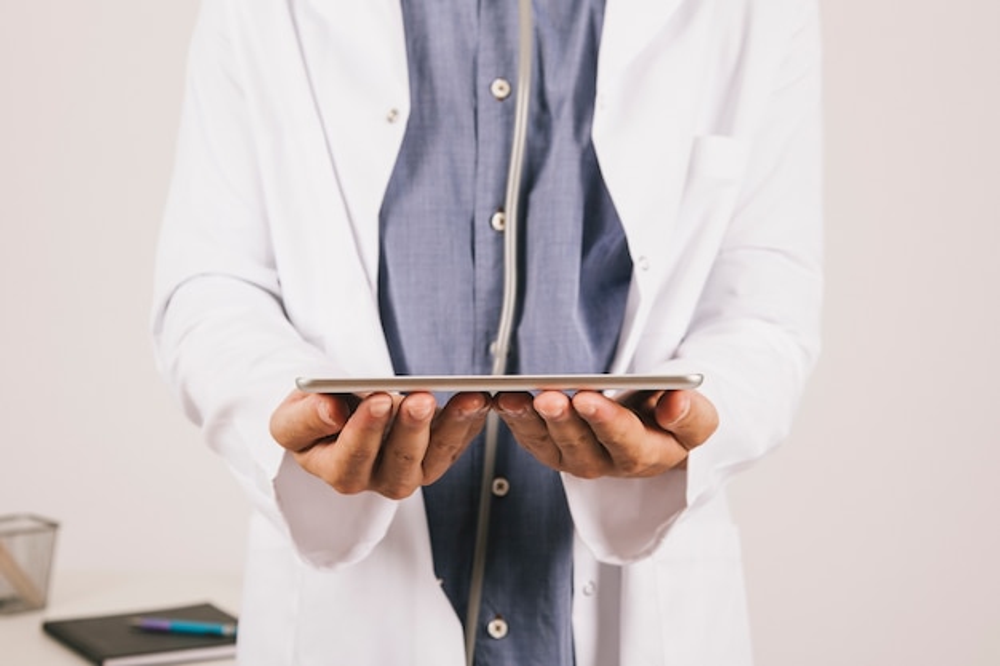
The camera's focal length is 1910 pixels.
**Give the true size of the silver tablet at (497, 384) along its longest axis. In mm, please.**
Roughly 242 mm.

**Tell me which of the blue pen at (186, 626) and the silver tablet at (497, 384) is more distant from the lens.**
The blue pen.

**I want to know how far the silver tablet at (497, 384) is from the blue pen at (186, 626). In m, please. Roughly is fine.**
Roughly 0.78 m.

